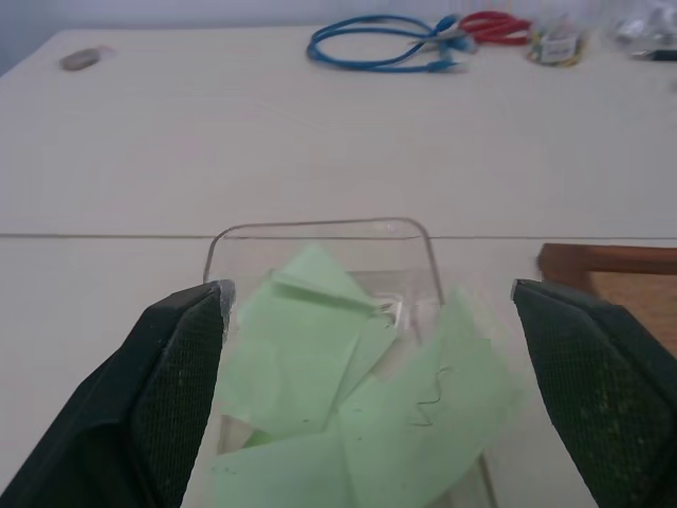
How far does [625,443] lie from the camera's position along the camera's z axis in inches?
2.51

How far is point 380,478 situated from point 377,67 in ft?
1.444

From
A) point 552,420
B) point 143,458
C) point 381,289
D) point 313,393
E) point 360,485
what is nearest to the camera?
point 143,458

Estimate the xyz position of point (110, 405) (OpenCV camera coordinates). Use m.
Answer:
(-0.032, 0.021, 0.057)

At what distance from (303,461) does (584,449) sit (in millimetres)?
140

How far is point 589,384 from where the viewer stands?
7.3 centimetres

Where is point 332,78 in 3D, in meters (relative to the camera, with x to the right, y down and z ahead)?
(-0.007, -0.202, 0.474)

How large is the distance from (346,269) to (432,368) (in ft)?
0.290

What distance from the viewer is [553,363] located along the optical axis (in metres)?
0.084

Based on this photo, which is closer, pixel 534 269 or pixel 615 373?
pixel 615 373

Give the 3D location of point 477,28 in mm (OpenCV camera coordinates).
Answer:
(178, -293, 531)

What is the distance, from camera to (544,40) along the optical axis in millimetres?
469

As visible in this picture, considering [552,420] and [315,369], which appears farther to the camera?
[315,369]

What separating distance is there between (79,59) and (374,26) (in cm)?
38.5

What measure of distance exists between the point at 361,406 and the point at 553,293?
0.140 meters

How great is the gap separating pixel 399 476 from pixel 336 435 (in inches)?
1.29

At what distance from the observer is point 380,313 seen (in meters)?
0.241

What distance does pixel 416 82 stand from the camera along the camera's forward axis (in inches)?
18.17

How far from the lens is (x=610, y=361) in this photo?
2.65 inches

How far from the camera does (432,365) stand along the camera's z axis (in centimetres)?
21.9

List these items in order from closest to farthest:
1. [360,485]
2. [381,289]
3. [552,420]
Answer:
[552,420]
[360,485]
[381,289]

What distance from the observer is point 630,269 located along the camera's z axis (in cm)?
23.5

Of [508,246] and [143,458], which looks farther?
[508,246]
